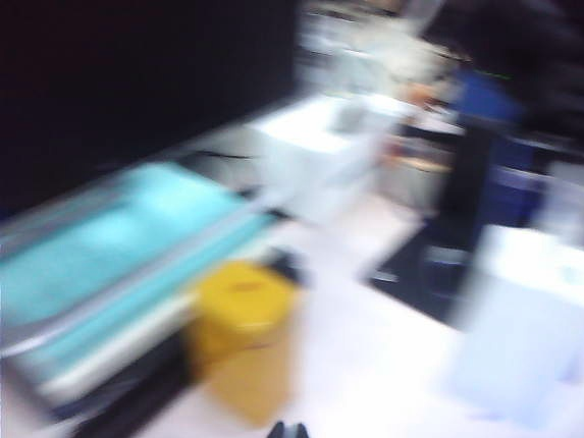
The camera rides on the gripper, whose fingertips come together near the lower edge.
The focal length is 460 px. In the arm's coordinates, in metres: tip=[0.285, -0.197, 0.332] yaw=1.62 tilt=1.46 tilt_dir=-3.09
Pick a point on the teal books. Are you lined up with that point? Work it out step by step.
Teal books: at (123, 245)
Where the gripper would land if lowered vertically: below the picture
Error right in the picture: about -0.208 m
Error up in the picture: about 0.321 m
Picture right, in the arm's axes = (cos(yaw), sin(yaw)) = (cos(1.62), sin(1.62)) = (-0.049, 0.999)
Picture up, in the arm's axes = (-sin(yaw), cos(yaw)) = (-0.999, -0.049)
Move = error right * picture right + error up * picture up = -0.208 * (-0.049, 0.999) + 0.321 * (-0.999, -0.049) = (-0.310, -0.224) m
New position = tip + move = (0.285, -0.197) + (-0.310, -0.224) = (-0.025, -0.421) m
Distance to move = sqrt((-0.310)^2 + (-0.224)^2) = 0.382 m
Lined up (within 0.02 m)? 0.382 >= 0.02, so no
